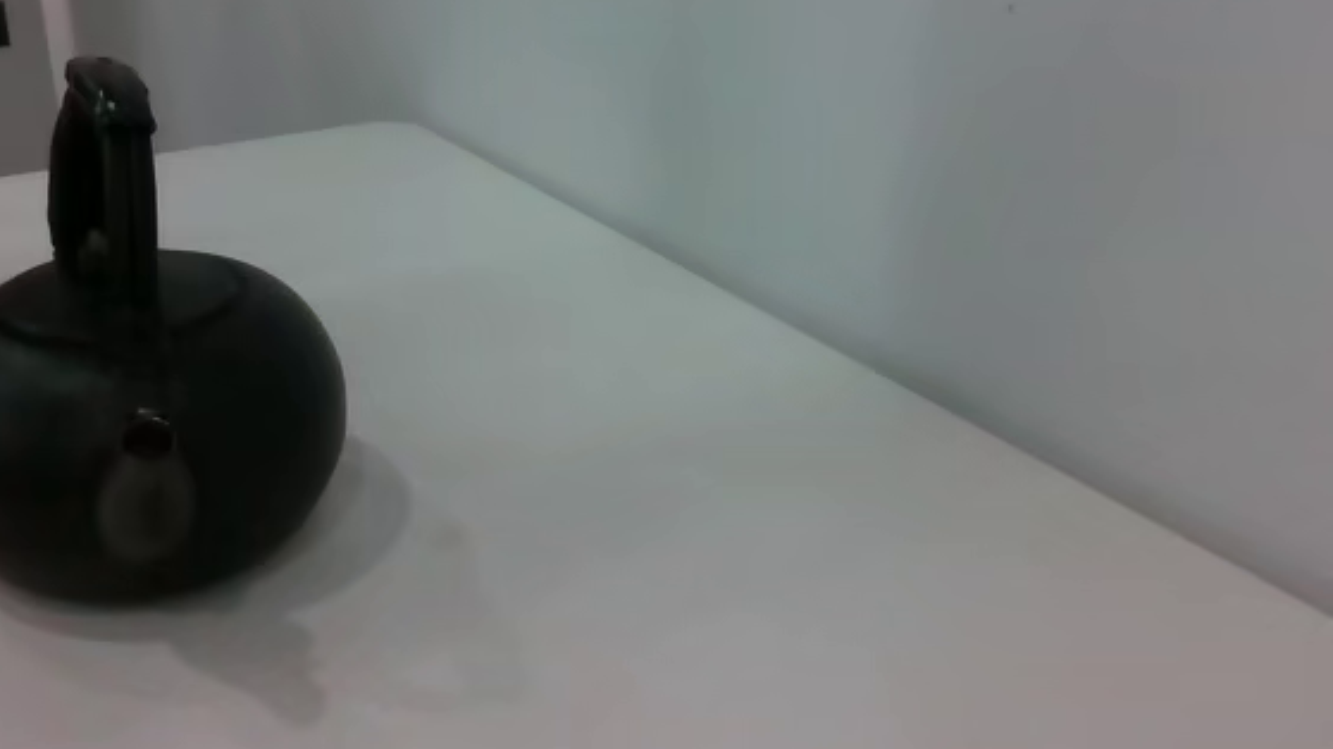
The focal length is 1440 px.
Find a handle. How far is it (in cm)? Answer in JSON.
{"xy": [101, 144], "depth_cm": 40.5}
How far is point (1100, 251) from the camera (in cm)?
49.2
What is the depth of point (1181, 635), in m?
0.425
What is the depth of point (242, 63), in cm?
107.7
